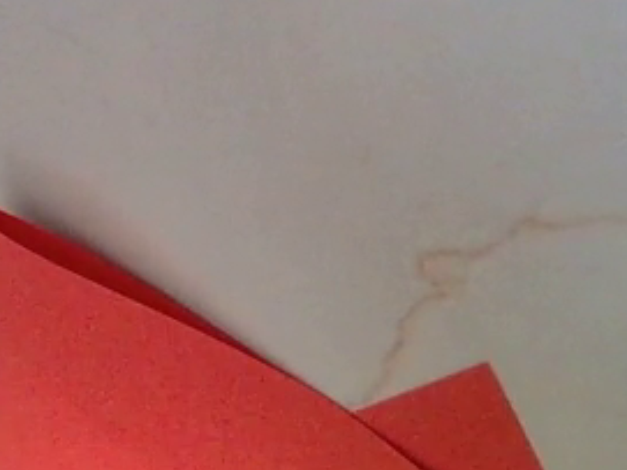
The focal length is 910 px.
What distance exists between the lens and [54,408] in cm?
11.1

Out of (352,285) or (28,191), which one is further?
(28,191)

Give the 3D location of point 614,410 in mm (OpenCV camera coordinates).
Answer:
(21, 12, 63)

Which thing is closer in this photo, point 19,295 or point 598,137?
point 598,137

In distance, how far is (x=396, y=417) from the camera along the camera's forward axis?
0.252ft

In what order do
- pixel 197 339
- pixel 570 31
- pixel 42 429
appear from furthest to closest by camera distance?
pixel 42 429 > pixel 197 339 > pixel 570 31

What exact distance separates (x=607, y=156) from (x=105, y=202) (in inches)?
2.25

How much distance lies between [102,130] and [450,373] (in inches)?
1.78

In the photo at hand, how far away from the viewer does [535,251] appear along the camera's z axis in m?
0.064

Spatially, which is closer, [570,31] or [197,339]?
[570,31]

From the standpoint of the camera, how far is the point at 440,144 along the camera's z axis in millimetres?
67

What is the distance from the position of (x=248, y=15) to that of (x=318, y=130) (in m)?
0.011

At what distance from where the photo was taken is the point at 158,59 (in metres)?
0.086

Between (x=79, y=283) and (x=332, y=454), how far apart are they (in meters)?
0.035

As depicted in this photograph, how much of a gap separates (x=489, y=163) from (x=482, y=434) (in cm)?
2.2

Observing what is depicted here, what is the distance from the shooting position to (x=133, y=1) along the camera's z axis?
0.086 metres

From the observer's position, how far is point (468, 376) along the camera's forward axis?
0.231 ft

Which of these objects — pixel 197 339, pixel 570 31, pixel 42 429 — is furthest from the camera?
pixel 42 429

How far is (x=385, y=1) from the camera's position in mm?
67

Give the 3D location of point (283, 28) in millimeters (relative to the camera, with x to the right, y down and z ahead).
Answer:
(-2, -16, 74)

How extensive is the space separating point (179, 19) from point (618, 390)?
49mm

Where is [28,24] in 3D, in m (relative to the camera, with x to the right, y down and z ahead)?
(-0.031, -0.022, 0.099)

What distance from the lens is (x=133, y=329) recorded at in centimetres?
9.6
